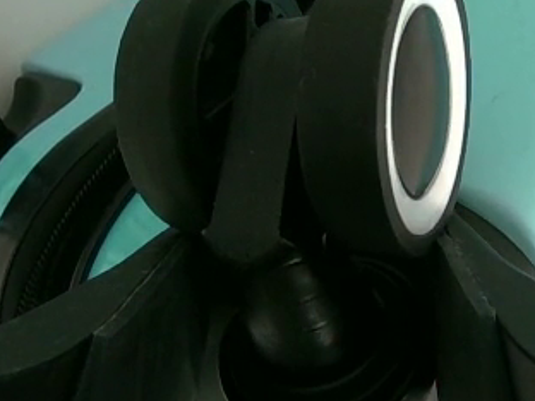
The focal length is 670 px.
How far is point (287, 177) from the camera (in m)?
0.112
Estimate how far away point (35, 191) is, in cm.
17.3
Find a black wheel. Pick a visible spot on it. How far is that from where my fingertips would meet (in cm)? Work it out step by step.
Where the fingertips would meet: pixel (312, 214), depth ≈ 14.9 cm
Black wheel: pixel (196, 19), depth ≈ 11.3 cm
Forward = object depth − fingertip depth = 11.3 − 14.9 = -3.6 cm
Right of the fingertips ≈ -1.8 cm
Down from the fingertips ≈ -3.7 cm
Straight-line distance = √(forward² + right² + down²) = √((-3.6)² + (-1.8)² + (-3.7)²) = 5.5 cm
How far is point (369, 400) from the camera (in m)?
0.116
